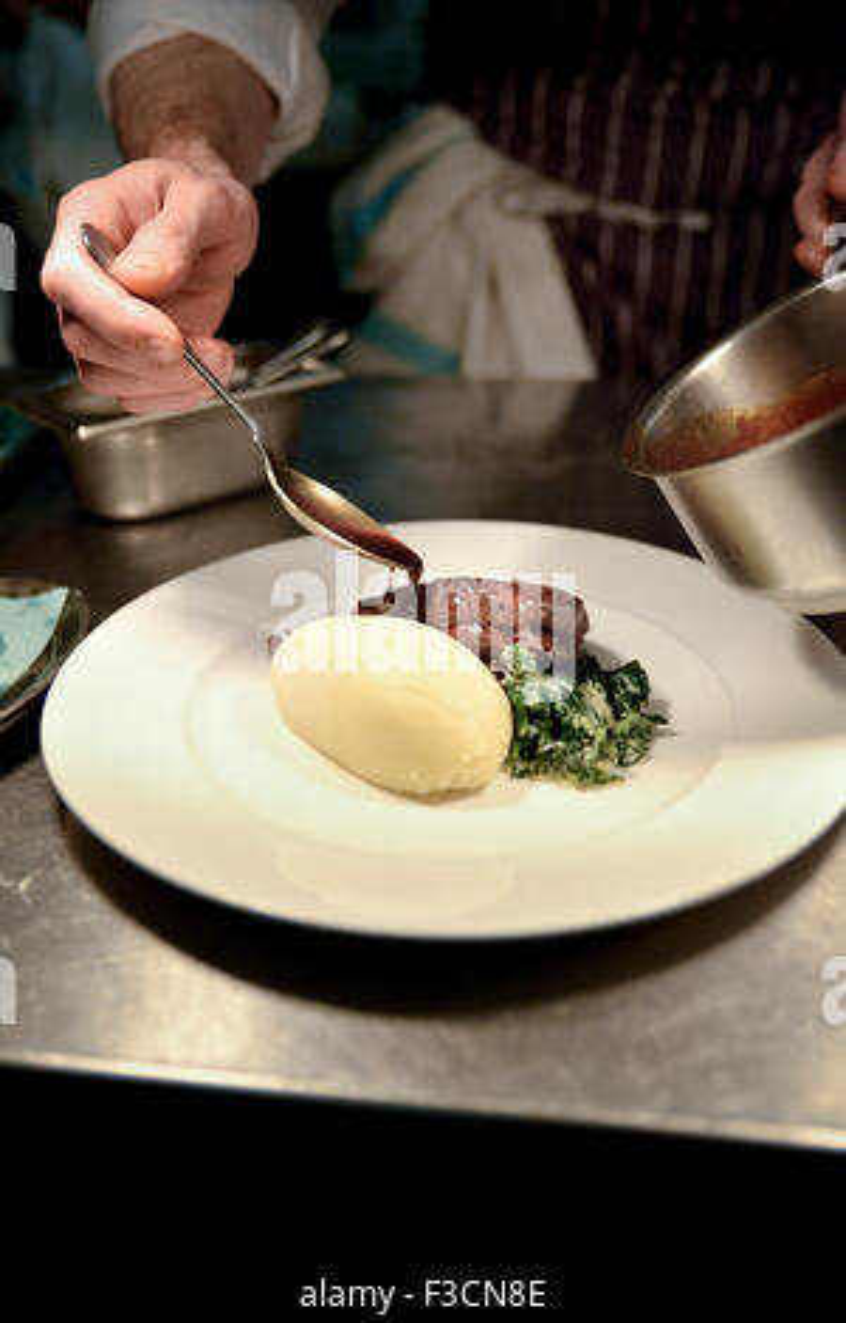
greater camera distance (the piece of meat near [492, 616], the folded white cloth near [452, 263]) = The folded white cloth
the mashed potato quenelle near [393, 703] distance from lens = 61.7 centimetres
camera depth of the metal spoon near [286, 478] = 70.1 centimetres
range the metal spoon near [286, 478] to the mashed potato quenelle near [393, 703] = 13.0 centimetres
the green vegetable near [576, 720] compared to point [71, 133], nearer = The green vegetable near [576, 720]
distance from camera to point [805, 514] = 57.9 centimetres
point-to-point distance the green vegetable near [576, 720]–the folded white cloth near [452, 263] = 54.9 centimetres
